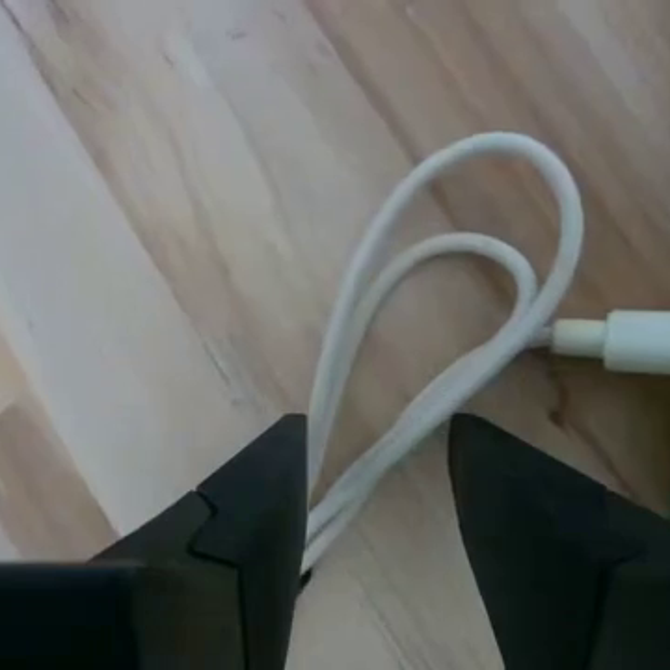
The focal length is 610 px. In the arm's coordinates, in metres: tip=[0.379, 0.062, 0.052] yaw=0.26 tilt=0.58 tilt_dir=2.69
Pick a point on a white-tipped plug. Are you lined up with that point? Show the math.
White-tipped plug: at (656, 343)
Spot straight below the gripper: (389, 443)
Offset right in the picture ≈ 0.044 m
Offset up in the picture ≈ 0.018 m
Picture right, in the arm's axes = (cos(yaw), sin(yaw)) = (cos(0.26), sin(0.26)) = (0.966, 0.257)
Picture up, in the arm's axes = (-sin(yaw), cos(yaw)) = (-0.257, 0.966)
Move = offset right · picture right + offset up · picture up = 0.044 · (0.966, 0.257) + 0.018 · (-0.257, 0.966) = (0.038, 0.029) m
Goal = tip + move = (0.379, 0.062) + (0.038, 0.029) = (0.417, 0.091) m
Distance to move = √(0.038² + 0.029²) = 0.048 m
Lined up (within 0.02 m)? 0.048 ≥ 0.02, so no
